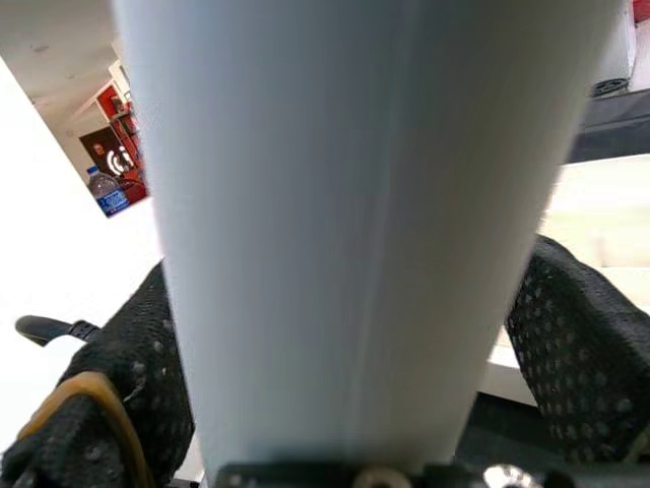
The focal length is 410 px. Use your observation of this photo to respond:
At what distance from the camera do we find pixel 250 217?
48 millimetres

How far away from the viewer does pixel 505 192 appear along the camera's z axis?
0.046m

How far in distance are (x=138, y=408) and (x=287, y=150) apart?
4.3cm

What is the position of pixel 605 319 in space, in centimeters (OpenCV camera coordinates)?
(4.2, 1.1, 6.1)

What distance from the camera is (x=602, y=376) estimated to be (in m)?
0.060

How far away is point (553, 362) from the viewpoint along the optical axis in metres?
0.069

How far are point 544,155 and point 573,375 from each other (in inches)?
1.53

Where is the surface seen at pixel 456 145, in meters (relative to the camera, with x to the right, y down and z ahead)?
(0.014, -0.010, 0.043)

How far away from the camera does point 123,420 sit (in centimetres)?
5.7

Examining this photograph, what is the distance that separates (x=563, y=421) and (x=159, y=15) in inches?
3.17

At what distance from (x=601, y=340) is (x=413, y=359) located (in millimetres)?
29

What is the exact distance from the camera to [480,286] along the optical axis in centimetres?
5.2

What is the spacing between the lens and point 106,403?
0.056 metres

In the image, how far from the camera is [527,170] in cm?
4.6

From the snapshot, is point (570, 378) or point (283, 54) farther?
point (570, 378)

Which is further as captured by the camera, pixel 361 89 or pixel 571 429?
pixel 571 429

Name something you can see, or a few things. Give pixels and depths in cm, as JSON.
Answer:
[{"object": "leg", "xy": [355, 225], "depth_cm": 4.7}]

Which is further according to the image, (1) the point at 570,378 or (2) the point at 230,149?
(1) the point at 570,378
